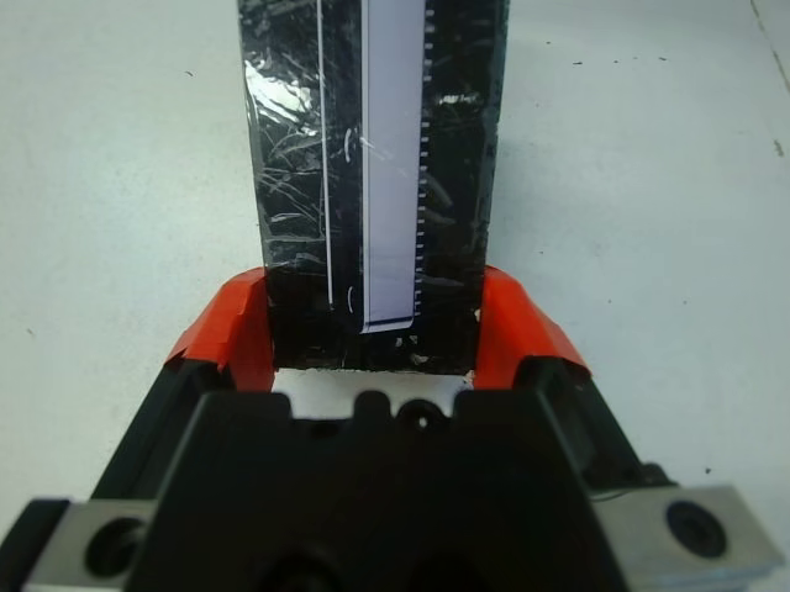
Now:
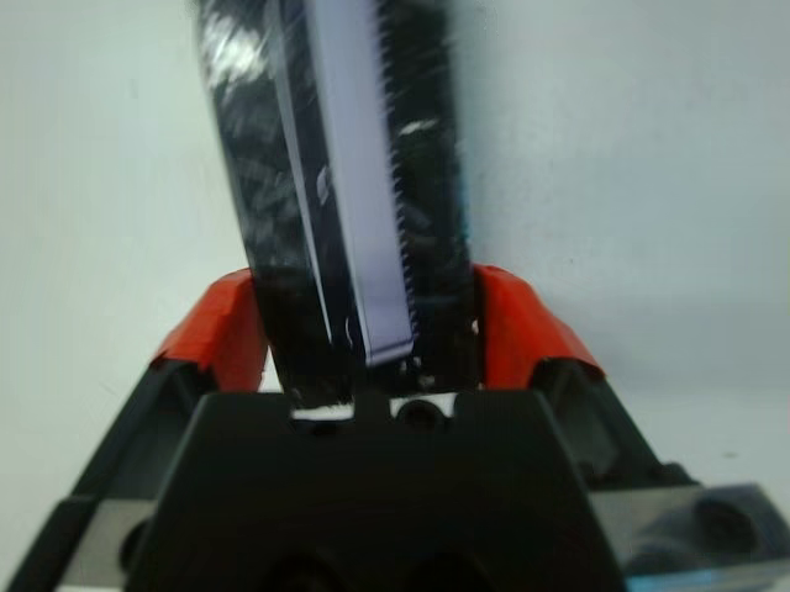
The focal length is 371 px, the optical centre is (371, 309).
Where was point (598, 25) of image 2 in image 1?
[529, 111]
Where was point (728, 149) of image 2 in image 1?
[634, 193]
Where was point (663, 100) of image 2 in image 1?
[580, 158]
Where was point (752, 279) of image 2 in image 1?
[676, 290]
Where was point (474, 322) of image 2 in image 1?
moved
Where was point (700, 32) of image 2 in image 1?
[601, 120]
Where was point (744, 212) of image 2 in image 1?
[656, 238]
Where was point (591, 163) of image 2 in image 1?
[533, 193]
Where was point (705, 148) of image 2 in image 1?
[616, 191]
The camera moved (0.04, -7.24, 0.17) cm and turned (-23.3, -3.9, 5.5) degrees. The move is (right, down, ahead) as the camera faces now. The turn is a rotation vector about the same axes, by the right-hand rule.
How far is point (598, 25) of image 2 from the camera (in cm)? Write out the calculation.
Match in image 1: (529, 111)
Lens distortion: small
Without the rotation = (529, 111) rotated by (23.3, 3.9, -5.5) degrees = (599, -199)
Shift in y = -199 - 25 = -224 px
Pixels from centre = -199 - 309 = -508 px
Depth = (focal length × move down - pixels from centre × move ahead) / shift = (371 × (-7.24) - (-508) × 0.17) / (-224) = (-2686.04 - (-86.36)) / (-224) = -2599.68 / (-224) = 11.6 cm
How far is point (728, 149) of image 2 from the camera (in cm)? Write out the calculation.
Match in image 1: (634, 193)
Lens distortion: too large to triangulate
Depth ≈ 12.4 cm
